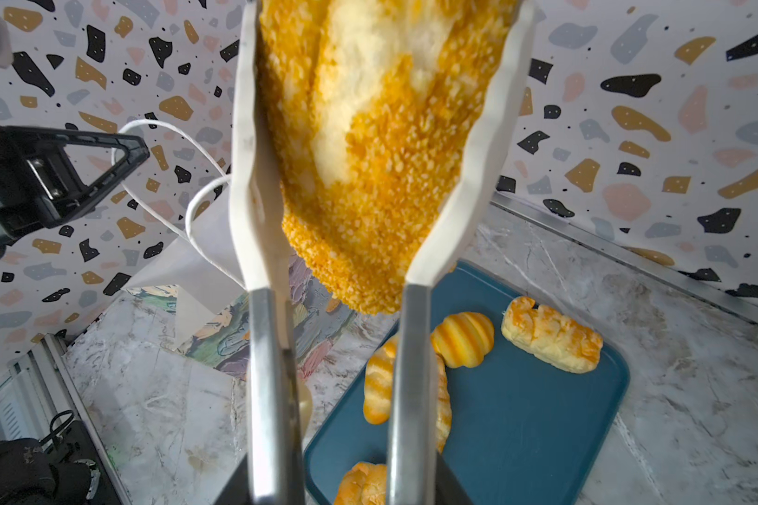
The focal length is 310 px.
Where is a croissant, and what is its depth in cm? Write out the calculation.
Position in the image: (542, 332)
Opposite edges: (540, 358), (563, 315)
Apparent size = sqrt((563 - 540)^2 + (358 - 315)^2) = 49 px
True size ≈ 6.1 cm
Depth = focal length * true size / apparent size = 310 * 6.1 / 49 = 38.6 cm
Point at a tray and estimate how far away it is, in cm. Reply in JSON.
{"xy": [532, 413], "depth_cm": 39.5}
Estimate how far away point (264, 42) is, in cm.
8.8
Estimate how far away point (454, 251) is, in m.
0.077
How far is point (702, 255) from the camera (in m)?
0.411
